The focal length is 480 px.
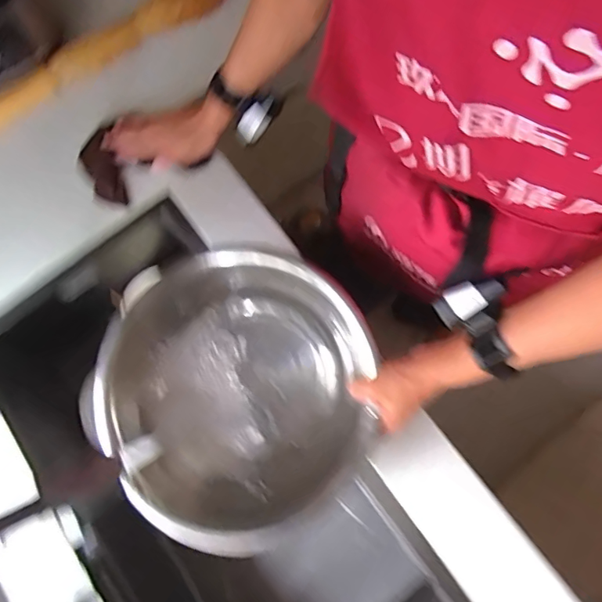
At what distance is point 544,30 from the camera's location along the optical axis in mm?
196

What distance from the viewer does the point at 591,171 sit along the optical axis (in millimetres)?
259

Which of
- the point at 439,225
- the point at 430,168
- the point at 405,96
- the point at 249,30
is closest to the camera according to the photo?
the point at 405,96

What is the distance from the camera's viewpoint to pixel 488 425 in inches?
49.74

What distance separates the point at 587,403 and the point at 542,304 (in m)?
0.932

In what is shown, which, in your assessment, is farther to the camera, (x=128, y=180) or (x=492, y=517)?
(x=128, y=180)

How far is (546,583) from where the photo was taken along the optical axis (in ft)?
2.011

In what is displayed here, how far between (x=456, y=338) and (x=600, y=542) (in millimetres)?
570

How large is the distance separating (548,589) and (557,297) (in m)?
0.412

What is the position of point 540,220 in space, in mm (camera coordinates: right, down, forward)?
(191, -65, 375)

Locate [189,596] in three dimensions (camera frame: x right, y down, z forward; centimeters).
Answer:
(-16.9, 44.7, 77.2)

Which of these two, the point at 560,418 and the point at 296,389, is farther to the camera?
the point at 560,418

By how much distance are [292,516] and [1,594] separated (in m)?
0.355

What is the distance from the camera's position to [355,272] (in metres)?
1.049

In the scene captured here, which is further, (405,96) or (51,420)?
(51,420)

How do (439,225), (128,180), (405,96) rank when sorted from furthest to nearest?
(128,180) > (439,225) > (405,96)

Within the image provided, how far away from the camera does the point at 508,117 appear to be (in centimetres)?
25.7

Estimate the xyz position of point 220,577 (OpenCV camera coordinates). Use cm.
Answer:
(-12.8, 43.4, 80.0)

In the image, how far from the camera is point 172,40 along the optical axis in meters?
0.732

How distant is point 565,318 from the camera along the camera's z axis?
1.334 ft

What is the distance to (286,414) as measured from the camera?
647 millimetres

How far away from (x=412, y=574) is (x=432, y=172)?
70.8cm

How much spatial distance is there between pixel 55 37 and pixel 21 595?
0.784 metres
